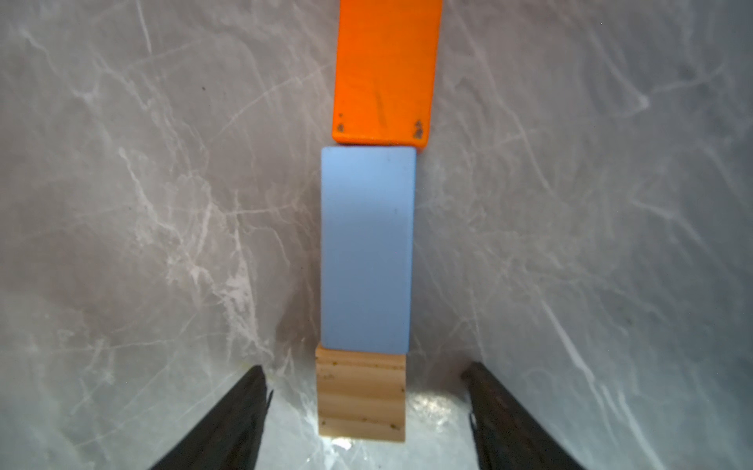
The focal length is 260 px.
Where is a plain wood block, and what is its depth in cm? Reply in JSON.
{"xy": [359, 379], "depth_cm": 8.6}
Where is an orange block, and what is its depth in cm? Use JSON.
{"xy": [388, 38], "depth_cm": 7.4}
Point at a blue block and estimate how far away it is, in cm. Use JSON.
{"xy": [367, 175], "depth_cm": 7.9}
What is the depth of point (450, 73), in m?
0.087
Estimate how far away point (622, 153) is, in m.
0.084
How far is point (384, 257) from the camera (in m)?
0.081
